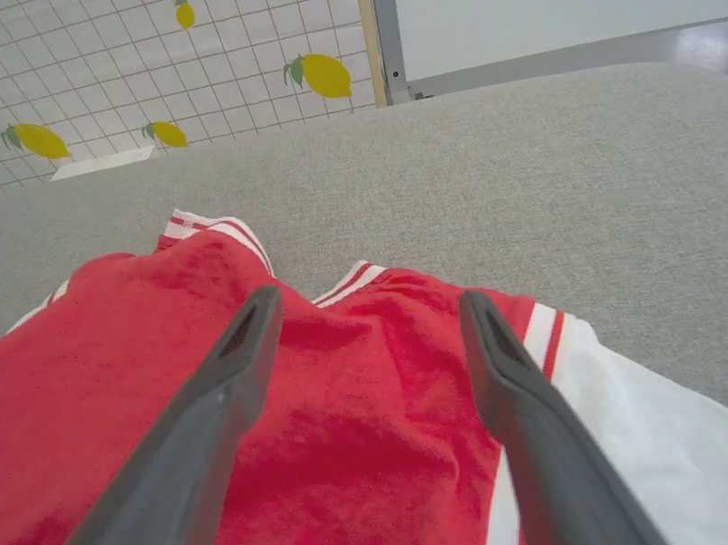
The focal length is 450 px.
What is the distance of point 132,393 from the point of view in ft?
0.634

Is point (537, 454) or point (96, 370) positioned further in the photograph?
point (96, 370)

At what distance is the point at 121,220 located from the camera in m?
0.316

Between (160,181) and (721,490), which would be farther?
(160,181)

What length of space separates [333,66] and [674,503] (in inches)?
31.97

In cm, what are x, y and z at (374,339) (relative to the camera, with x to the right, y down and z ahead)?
(0.5, 2.8, 18.6)

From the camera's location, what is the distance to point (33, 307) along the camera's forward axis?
0.264 metres

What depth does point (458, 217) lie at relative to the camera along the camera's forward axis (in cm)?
25.2

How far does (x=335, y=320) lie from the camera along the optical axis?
7.44 inches

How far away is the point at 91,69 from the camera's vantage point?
0.781 meters

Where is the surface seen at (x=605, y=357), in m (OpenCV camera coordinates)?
(0.097, 0.034, 0.182)

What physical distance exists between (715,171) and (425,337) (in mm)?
205

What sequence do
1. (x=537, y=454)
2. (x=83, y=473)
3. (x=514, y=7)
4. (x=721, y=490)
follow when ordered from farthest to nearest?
(x=514, y=7) > (x=83, y=473) > (x=721, y=490) > (x=537, y=454)

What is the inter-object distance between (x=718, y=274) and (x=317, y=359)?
183 mm

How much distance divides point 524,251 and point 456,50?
2.896 ft

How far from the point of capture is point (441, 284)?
20.6cm

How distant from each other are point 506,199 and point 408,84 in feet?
2.804

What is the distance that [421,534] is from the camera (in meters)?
0.145

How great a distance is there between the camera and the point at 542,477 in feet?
0.218

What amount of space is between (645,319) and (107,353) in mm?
240

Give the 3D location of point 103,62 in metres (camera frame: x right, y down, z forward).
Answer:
(-0.464, -0.377, 0.773)

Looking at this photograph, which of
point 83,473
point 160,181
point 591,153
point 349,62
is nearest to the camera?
point 83,473

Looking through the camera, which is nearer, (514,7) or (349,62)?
(349,62)
